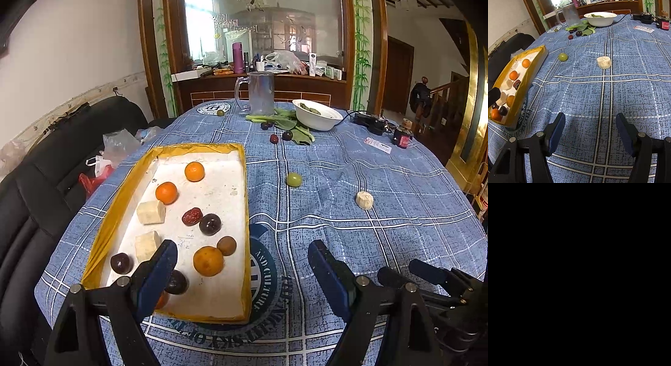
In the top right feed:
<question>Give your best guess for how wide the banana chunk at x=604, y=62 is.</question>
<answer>Best guess: 2.9 cm.</answer>
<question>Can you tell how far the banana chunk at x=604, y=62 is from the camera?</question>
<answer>I'd estimate 20.3 cm.</answer>
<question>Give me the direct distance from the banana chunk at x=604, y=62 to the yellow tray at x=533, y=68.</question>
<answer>Roughly 19.4 cm.</answer>
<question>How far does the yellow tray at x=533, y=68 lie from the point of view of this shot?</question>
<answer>Approximately 24.5 cm.</answer>
